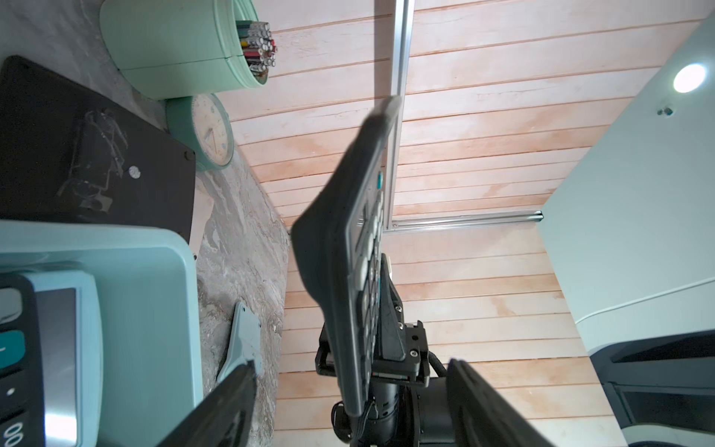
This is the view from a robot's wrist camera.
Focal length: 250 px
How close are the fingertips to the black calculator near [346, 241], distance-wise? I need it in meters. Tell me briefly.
The gap from the gripper tips to the black calculator near [346, 241] is around 0.051 meters.
